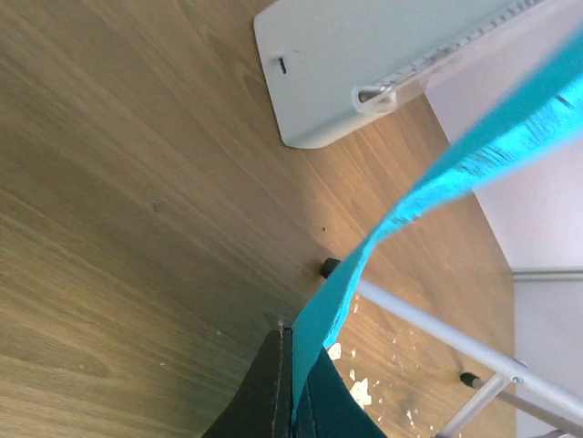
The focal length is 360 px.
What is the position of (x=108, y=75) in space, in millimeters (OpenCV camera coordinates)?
(-94, -76, 184)

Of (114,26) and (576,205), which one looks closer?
(114,26)

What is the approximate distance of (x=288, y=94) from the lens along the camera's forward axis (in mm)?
266

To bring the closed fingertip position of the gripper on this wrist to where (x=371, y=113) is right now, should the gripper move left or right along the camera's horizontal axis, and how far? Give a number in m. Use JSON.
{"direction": "right", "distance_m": 0.059}

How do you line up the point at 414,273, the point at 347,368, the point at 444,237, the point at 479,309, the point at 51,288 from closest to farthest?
the point at 51,288, the point at 347,368, the point at 414,273, the point at 444,237, the point at 479,309

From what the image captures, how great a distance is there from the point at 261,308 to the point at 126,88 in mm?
157

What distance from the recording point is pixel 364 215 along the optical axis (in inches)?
14.34

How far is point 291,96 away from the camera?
0.265 metres

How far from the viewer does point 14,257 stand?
0.476 ft

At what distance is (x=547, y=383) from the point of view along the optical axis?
9.44 inches

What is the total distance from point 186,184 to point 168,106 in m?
0.047

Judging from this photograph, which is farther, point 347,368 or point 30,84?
point 347,368

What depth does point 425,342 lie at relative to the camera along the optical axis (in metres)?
0.441

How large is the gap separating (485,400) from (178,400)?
252mm

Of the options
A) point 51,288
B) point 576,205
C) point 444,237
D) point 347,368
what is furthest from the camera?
point 576,205

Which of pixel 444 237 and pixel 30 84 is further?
pixel 444 237

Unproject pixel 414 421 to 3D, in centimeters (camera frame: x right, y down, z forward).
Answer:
(13.9, 22.0, 39.4)

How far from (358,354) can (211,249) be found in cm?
18.5

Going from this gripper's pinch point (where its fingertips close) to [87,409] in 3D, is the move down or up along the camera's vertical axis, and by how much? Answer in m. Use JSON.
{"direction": "down", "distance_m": 0.049}

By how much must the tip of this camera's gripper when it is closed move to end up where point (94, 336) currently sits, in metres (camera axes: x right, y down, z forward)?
(-0.091, 0.018, 0.068)

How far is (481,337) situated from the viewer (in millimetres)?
617

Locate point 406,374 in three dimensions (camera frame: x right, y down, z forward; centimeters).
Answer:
(12.9, 16.8, 39.3)

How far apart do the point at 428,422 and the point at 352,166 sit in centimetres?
31.6

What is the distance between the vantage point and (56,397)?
0.492 ft

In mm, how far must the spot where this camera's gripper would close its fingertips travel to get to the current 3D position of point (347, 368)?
239

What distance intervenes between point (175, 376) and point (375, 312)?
0.732ft

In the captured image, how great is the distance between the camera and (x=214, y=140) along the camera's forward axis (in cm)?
23.1
